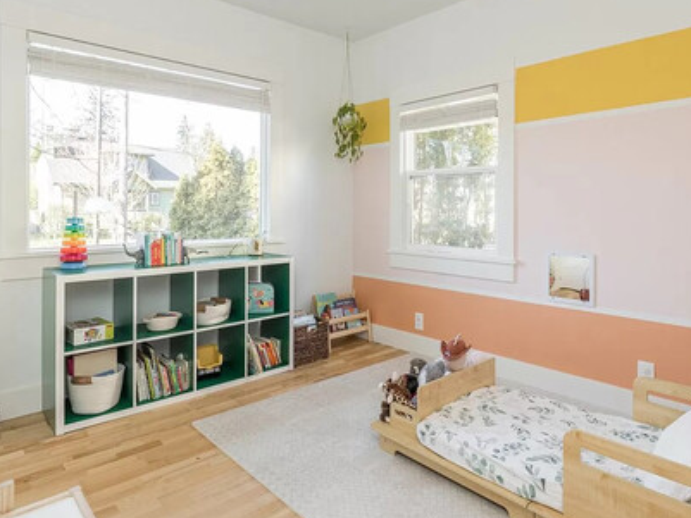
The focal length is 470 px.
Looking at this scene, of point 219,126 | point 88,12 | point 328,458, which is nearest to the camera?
point 328,458

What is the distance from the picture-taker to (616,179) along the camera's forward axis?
2.69 meters

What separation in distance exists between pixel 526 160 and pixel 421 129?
38.2 inches

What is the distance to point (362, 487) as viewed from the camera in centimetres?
209

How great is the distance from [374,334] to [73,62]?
3053 mm

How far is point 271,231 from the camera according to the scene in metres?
3.84

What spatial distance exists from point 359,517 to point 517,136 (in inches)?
96.3

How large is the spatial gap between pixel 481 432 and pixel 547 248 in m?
1.42

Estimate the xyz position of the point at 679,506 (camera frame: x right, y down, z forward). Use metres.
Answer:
(1.01, 0.74, 1.47)

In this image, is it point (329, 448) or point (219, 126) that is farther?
point (219, 126)

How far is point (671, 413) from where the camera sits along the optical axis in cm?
218

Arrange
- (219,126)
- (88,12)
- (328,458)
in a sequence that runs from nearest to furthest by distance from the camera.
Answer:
(328,458) < (88,12) < (219,126)

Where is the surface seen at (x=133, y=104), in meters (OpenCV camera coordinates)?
(-1.42, -1.05, 3.10)

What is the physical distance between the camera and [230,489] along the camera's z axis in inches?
82.2

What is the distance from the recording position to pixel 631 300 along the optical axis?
8.80 ft

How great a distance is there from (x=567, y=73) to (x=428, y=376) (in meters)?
2.03

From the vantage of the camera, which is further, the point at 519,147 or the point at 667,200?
the point at 519,147

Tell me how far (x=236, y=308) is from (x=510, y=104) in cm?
236

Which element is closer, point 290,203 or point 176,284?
point 176,284

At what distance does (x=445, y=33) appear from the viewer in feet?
11.4

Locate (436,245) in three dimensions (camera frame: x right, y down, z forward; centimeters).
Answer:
(73, -12, 376)

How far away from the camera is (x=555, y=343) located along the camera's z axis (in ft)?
9.93

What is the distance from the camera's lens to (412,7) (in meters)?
3.47
